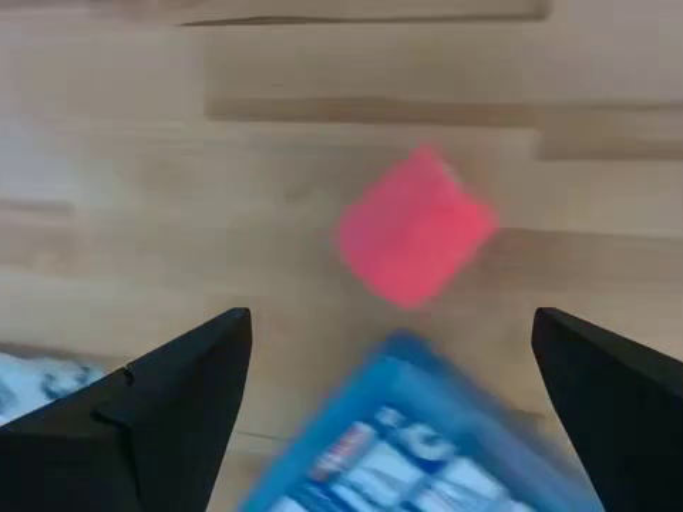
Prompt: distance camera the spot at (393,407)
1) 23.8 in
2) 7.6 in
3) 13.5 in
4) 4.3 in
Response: 2

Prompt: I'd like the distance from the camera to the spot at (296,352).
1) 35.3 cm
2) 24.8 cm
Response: 2

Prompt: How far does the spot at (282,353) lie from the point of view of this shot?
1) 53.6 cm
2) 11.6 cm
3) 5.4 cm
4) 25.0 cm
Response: 4

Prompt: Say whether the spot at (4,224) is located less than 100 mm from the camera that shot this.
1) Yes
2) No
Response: 2

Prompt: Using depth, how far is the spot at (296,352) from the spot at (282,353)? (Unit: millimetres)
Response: 8 mm

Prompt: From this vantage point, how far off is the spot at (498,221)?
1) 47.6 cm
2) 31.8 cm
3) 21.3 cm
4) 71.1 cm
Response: 3

